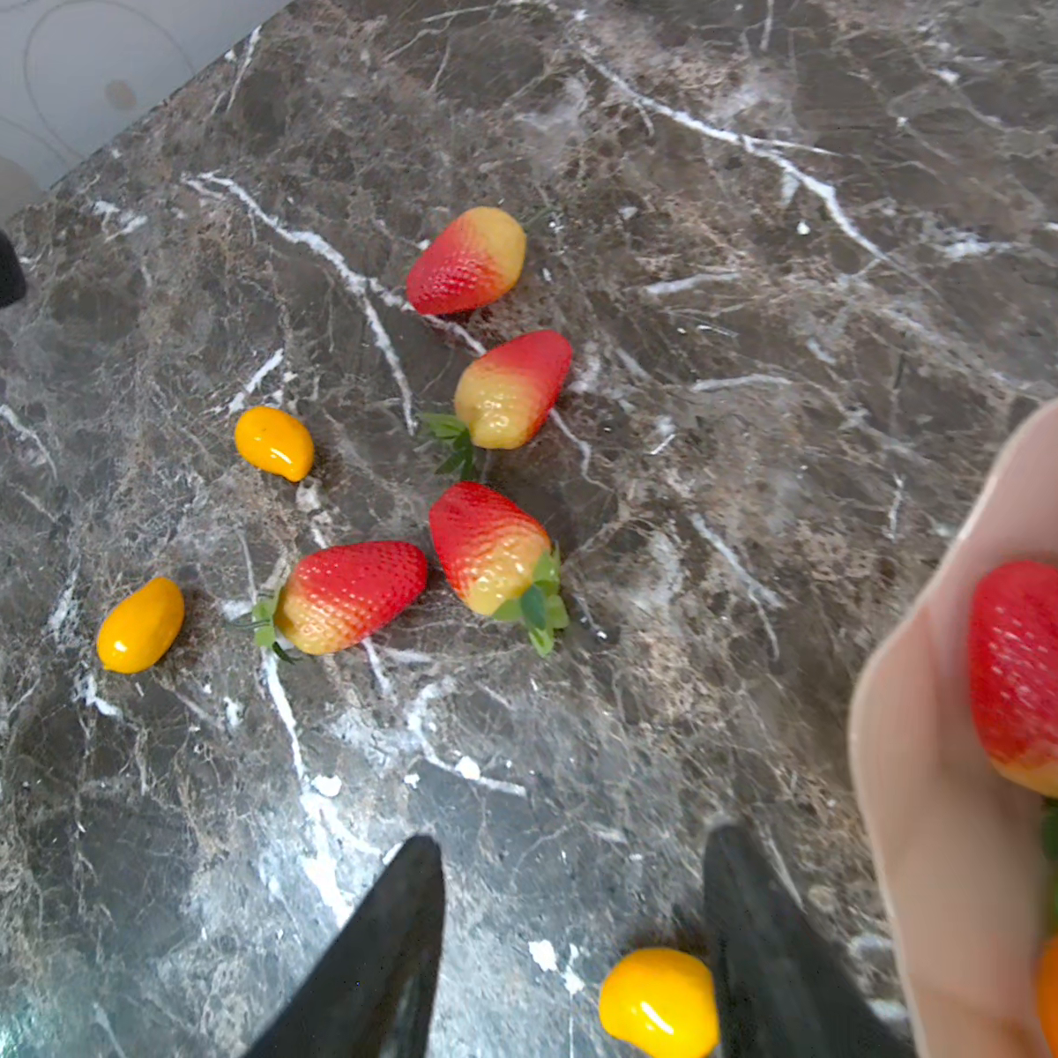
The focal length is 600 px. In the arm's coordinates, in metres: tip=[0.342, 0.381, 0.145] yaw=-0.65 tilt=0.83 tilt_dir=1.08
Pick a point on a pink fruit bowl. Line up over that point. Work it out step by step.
Pink fruit bowl: at (936, 733)
Spot straight below the gripper: (629, 802)
Offset right in the image ≈ 0.094 m
Offset up in the image ≈ 0.020 m
Image right, in the arm's axes = (cos(yaw), sin(yaw)) = (cos(-0.65), sin(-0.65)) = (0.796, -0.605)
Image up, in the arm's axes = (-sin(yaw), cos(yaw)) = (0.605, 0.796)
Move = offset right × image right + offset up × image up = 0.094 × (0.796, -0.605) + 0.020 × (0.605, 0.796) = (0.087, -0.041) m
New position = tip + move = (0.342, 0.381) + (0.087, -0.041) = (0.429, 0.340) m
Length of the move = √(0.087² + (-0.041)²) = 0.096 m
Lined up to begin with (within 0.02 m)? 0.096 ≥ 0.02, so no
